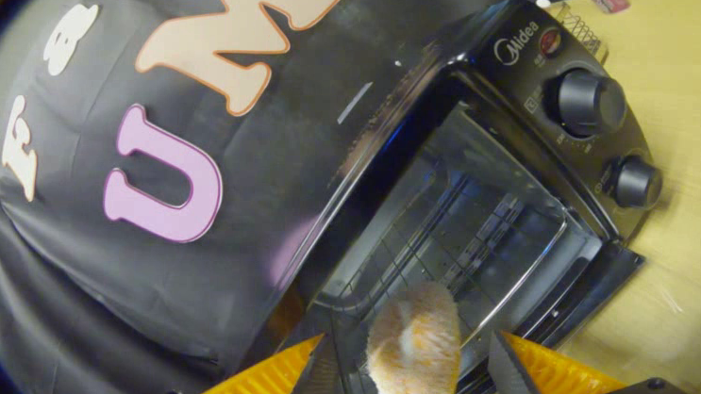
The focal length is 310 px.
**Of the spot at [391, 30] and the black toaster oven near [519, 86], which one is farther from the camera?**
I'd go with the spot at [391, 30].

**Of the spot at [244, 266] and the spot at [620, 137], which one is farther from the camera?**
I'd go with the spot at [244, 266].

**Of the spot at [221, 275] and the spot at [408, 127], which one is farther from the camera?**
I'd go with the spot at [221, 275].

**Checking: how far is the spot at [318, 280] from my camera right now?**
Somewhere near 0.125 m.

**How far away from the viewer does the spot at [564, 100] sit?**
Somewhere near 0.099 m.

